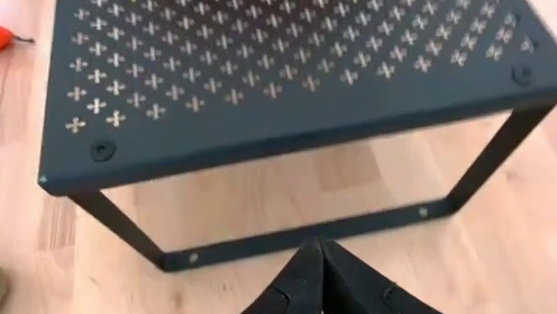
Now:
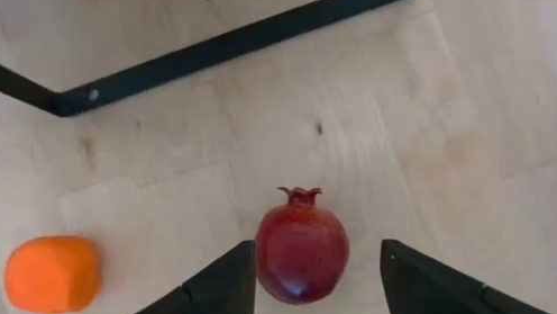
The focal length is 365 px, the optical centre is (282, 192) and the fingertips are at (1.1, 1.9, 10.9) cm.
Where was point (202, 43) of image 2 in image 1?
[285, 231]
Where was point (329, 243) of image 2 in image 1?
out of view
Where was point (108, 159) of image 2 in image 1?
[194, 312]
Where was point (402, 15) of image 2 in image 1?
[442, 230]
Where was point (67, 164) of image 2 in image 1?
[158, 311]
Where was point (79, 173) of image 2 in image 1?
out of view
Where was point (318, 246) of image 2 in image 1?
out of view
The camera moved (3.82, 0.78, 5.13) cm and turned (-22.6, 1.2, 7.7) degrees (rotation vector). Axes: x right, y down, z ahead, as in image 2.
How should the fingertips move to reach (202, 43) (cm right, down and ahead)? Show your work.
Same point in image 1: (285, 231)
Lens distortion: small
Corrected for the turn = (285, 231) rotated by (22.6, -1.2, -7.7) degrees = (273, 84)
Parallax in x = 273 − 202 = 71 px
Pixels from centre = 273 − 282 = -9 px
Depth = (focal length × move right − pixels from centre × move ahead) / parallax = (365 × 3.82 − (-9) × 5.13) / 71 = (1394.3 − (-46.17)) / 71 = 1440.47 / 71 = 20.3 cm
Right of the camera = (x − centre x) × depth / focal length = (202 − 282) × 20.3 / 365 = -4.4 cm
Down from the camera = (y − centre y) × depth / focal length = (43 − 192) × 20.3 / 365 = -8.3 cm
From the fingertips = (right, down, depth) − fingertips = (-4.4, -8.3, 20.3) − (1.1, 1.9, 10.9) = (-5.5, -10.2, 9.4) cm
Would closing now pinch that exact spot? no
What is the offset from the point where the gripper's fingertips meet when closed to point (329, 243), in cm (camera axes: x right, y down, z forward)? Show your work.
Same point in image 1: out of view, so can't triangulate
Depth ≈ 15.6 cm
Right of the camera = (x − centre x) × depth / focal length = (329 − 282) × 15.6 / 365 = 2.0 cm
Down from the camera = (y − centre y) × depth / focal length = (243 − 192) × 15.6 / 365 = 2.2 cm
From the fingertips = (right, down, depth) − fingertips = (2.0, 2.2, 15.6) − (1.1, 1.9, 10.9) = (0.9, 0.3, 4.7) cm
Would closing now pinch that exact spot? no
